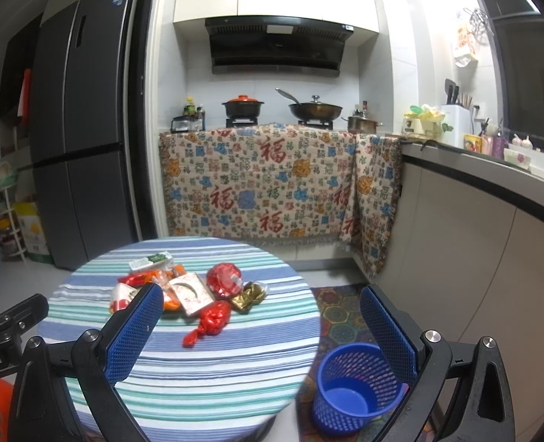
Estimate how far from the lens the spot at (105, 216) is. Roughly is fine.
=> 103cm.
Is it the spot at (167, 127) or the spot at (421, 158) that's closer to the camera?
=> The spot at (421, 158).
How much distance separates the camera from the spot at (231, 83)? Roughly is fine.
=> 144cm.
